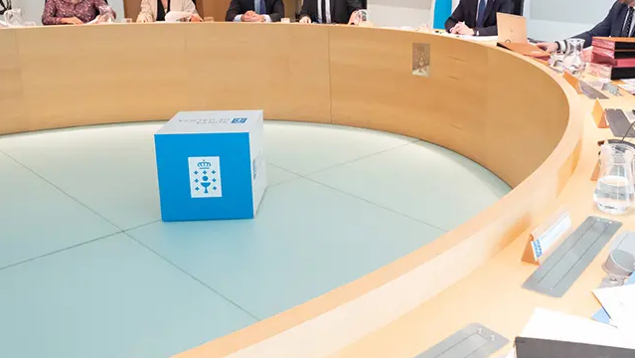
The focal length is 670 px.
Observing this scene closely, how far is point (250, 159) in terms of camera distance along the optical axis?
11.3 ft

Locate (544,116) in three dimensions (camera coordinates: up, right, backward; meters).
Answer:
(0.30, 1.09, -3.10)

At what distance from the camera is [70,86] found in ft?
17.1

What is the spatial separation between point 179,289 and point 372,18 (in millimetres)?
6132

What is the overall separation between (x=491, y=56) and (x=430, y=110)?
758mm

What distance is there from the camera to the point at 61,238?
3.45m

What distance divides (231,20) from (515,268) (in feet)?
15.4

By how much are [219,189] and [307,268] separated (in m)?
0.76

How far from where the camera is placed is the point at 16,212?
3823 mm

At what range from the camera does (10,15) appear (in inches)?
191

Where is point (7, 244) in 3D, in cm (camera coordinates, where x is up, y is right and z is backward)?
(-29, -141, -343)

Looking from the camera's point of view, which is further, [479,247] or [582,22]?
[582,22]

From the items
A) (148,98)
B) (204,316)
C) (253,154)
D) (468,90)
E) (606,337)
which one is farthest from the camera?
(148,98)

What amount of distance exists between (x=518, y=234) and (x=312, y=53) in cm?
367

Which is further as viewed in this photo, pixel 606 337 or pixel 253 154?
pixel 253 154

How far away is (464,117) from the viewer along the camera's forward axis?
14.0 feet

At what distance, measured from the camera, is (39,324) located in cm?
270

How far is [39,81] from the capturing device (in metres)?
5.15

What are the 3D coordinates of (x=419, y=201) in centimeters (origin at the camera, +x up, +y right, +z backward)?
(-12, 57, -369)

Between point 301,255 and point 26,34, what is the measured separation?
301cm

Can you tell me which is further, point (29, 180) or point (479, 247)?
point (29, 180)

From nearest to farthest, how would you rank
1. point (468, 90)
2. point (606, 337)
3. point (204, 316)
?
point (606, 337)
point (204, 316)
point (468, 90)

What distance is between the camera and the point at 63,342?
8.44 feet
